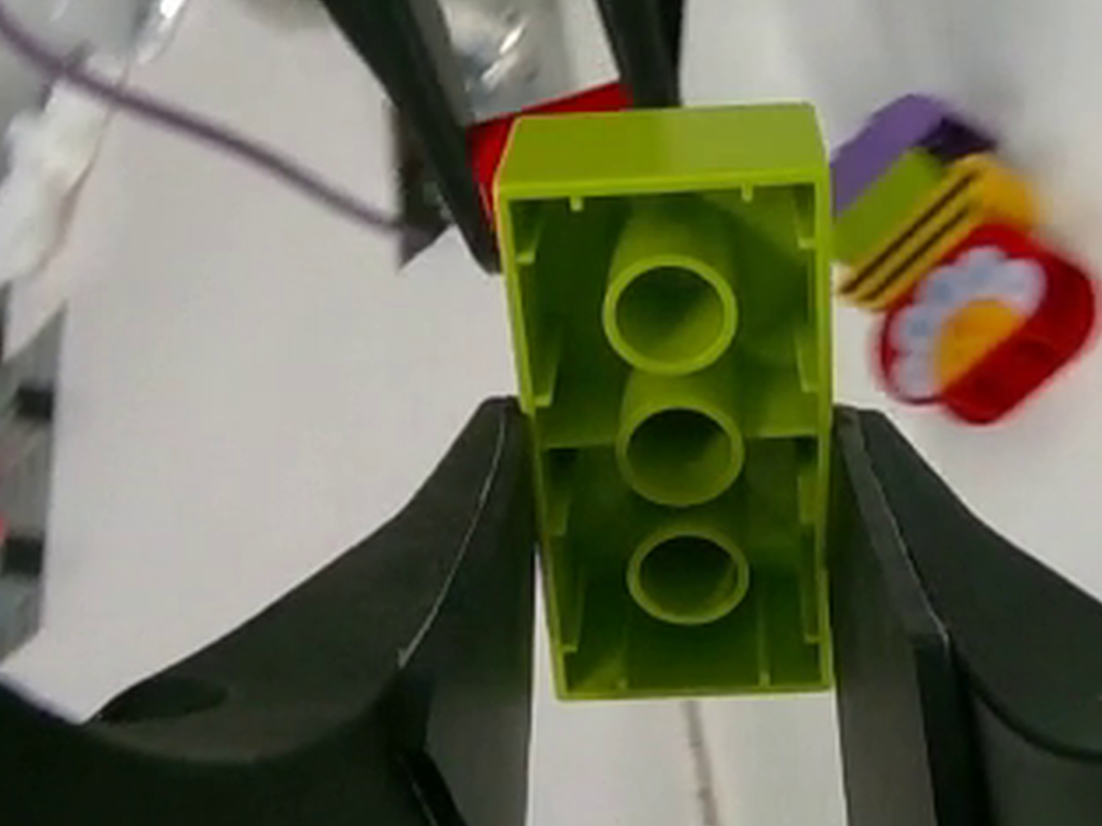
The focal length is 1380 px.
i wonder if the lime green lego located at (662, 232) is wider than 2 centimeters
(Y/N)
Y
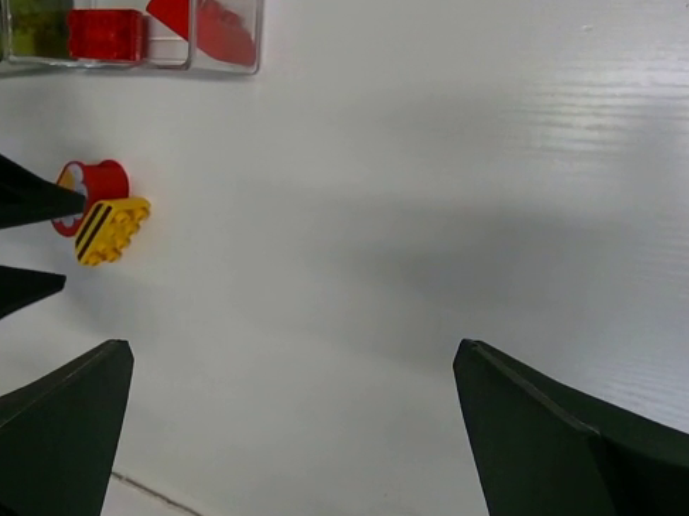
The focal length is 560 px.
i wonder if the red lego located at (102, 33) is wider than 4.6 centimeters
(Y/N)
N
